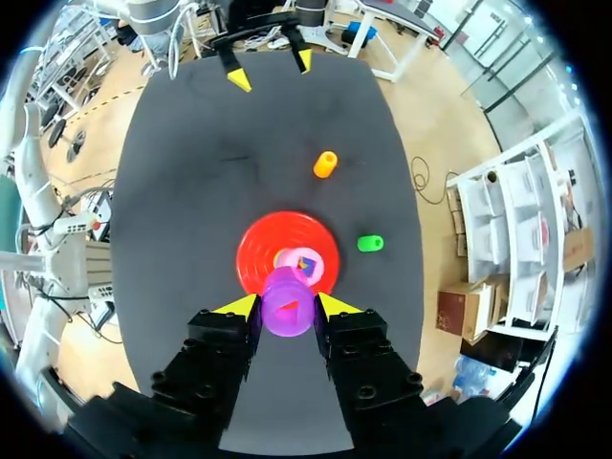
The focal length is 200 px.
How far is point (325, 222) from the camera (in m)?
0.356
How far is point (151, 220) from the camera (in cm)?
32.6
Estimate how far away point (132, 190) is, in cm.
32.8
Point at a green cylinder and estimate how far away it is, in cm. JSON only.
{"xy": [373, 243], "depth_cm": 31.0}
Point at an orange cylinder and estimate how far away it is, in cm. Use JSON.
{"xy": [326, 163], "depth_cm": 32.1}
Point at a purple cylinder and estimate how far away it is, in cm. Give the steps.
Position in the image: (288, 300)
Endpoints: (262, 302), (314, 302)
Size in the image = 314 − 262 = 52 px
True size ≈ 2.9 cm
Depth = focal length × true size ÷ size in the image = 200 × 2.9 ÷ 52 = 11.2 cm
